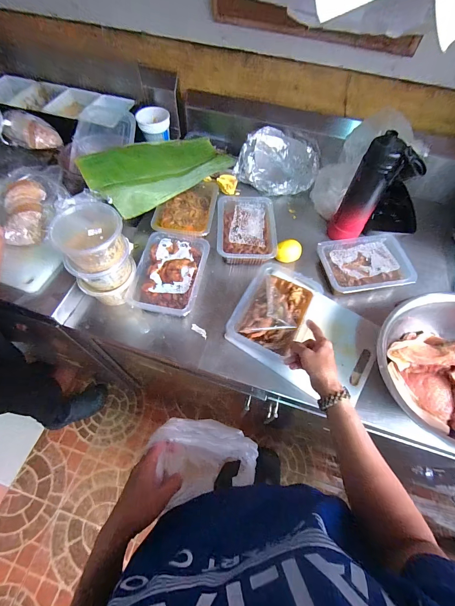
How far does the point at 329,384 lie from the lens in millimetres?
419

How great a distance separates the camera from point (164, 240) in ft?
2.04

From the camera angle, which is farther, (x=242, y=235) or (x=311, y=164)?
(x=311, y=164)

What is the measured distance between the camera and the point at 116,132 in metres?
0.73

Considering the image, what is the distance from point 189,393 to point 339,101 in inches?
46.29

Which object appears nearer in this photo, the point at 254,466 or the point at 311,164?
the point at 254,466

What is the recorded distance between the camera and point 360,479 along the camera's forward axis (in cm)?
36.9

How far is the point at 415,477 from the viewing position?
3.827ft

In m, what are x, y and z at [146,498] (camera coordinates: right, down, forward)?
(-0.100, 0.240, 0.339)

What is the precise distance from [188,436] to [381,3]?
2.465 feet

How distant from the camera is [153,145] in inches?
28.39

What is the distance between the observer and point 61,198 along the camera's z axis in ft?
2.04

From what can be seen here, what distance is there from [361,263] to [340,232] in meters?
0.10

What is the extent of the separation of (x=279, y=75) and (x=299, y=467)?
53.03 inches

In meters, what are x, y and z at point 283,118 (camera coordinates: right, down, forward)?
(0.162, -0.530, 0.792)

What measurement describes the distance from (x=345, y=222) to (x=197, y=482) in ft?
2.01

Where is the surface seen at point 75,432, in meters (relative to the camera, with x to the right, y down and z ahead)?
(-0.633, 0.541, 1.153)

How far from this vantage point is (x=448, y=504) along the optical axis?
111.2cm

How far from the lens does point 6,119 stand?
69.7cm

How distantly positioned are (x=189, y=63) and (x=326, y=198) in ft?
1.64

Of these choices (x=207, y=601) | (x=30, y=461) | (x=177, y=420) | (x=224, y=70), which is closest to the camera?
(x=207, y=601)

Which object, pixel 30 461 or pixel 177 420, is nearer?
pixel 177 420

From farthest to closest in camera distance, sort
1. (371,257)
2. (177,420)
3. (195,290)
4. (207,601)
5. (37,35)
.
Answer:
(37,35) → (371,257) → (195,290) → (177,420) → (207,601)
